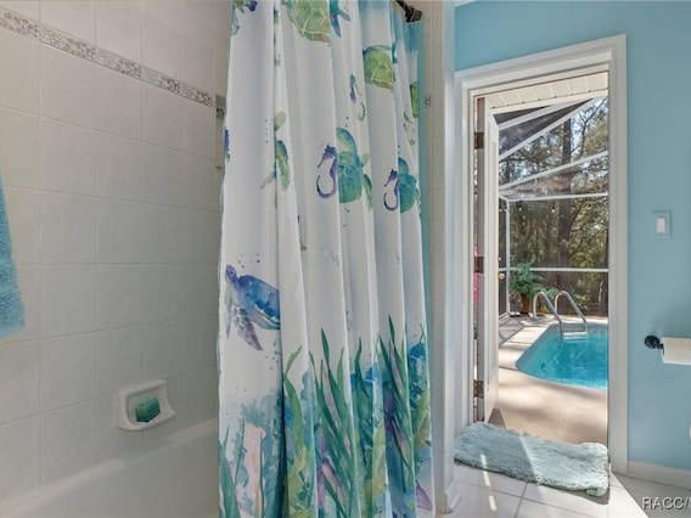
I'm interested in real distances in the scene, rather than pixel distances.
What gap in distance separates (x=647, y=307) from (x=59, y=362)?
7.99 ft

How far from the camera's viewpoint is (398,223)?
1405 millimetres

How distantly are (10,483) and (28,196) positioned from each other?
0.77 meters

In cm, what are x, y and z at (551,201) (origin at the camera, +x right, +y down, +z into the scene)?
(326, -91, 684)

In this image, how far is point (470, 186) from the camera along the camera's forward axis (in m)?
2.67

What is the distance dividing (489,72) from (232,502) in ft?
8.14

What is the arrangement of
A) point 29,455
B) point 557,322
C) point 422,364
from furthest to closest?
point 557,322
point 422,364
point 29,455

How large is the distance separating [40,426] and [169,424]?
0.43 metres

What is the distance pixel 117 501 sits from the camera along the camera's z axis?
1.32m

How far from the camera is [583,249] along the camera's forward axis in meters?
6.61

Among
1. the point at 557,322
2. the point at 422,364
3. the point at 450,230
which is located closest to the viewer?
the point at 422,364

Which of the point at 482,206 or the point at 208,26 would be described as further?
the point at 482,206

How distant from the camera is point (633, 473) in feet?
6.97

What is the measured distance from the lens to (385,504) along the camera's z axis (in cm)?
124

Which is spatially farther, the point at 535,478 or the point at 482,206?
the point at 482,206

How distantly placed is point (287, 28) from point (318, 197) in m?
0.42

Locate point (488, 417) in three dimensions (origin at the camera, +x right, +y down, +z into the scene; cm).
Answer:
(95, 105, 287)

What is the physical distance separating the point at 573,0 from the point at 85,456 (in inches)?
116

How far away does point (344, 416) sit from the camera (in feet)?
3.62

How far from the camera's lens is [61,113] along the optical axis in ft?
4.10

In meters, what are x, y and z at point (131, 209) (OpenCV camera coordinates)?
(-0.72, -0.17, 1.44)

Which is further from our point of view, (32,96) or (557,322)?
(557,322)

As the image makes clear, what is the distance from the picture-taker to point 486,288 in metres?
2.80
